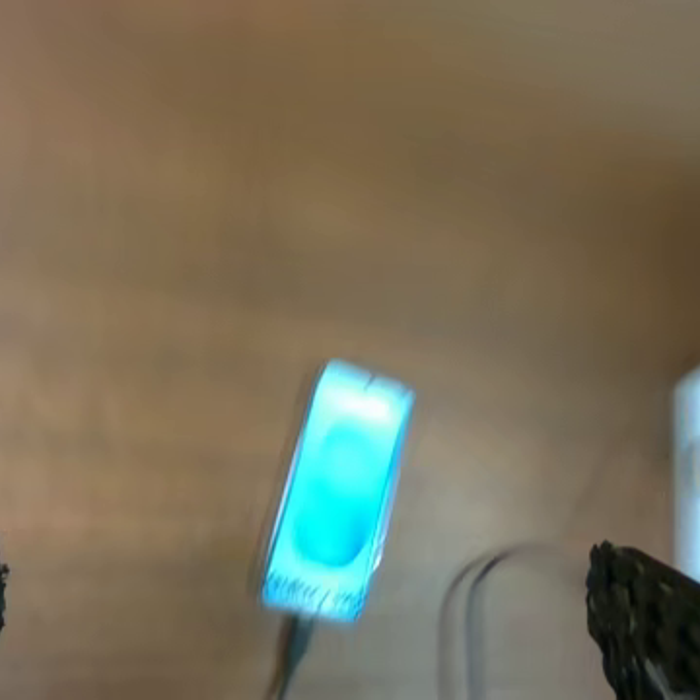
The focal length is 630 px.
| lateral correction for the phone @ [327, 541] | Right |
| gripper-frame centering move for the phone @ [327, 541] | 12 mm right, 210 mm down |
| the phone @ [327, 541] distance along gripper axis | 233 mm |
